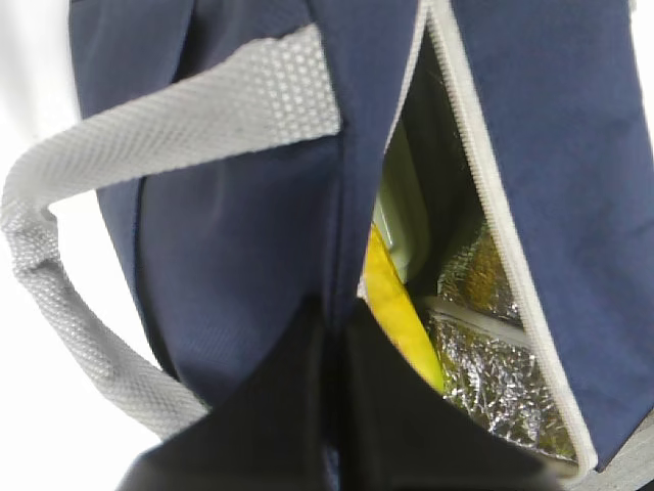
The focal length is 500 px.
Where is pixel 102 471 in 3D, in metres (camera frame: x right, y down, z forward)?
(-0.136, 0.147, 0.307)

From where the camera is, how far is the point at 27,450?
291 mm

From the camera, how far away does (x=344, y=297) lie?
0.110m

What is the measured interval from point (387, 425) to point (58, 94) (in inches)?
10.48

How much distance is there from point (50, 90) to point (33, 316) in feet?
0.402

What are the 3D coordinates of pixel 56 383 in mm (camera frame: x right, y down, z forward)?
(-154, 88, 289)

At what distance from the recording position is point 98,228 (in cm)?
27.9

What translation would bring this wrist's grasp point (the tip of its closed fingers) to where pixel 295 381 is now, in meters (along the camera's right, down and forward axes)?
(-0.007, -0.007, -0.040)

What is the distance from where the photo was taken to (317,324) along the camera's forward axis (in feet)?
0.333

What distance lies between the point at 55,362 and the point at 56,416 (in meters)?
0.033

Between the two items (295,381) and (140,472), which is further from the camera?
(295,381)

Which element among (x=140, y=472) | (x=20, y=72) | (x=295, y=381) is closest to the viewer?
(x=140, y=472)

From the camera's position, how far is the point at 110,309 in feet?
0.953

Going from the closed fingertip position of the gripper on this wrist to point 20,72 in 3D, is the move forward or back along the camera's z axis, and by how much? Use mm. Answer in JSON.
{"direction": "forward", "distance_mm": 139}

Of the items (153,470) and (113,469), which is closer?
(153,470)

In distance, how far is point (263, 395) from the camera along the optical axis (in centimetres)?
7.6

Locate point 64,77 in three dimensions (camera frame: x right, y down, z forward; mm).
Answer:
(-137, -79, 265)

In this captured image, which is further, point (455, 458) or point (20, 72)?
point (20, 72)

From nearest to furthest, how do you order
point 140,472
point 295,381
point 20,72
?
point 140,472 → point 295,381 → point 20,72

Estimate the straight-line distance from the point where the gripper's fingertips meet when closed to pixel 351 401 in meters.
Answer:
0.034

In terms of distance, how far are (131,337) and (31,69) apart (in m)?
0.154

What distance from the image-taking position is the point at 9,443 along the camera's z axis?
287mm

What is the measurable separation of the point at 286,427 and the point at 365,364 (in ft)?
0.078

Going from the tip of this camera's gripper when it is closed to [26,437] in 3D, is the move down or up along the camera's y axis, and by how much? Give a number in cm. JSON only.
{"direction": "down", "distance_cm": 8.7}

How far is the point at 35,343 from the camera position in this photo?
0.924 ft

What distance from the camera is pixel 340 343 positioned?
10.0cm

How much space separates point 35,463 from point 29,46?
0.763ft
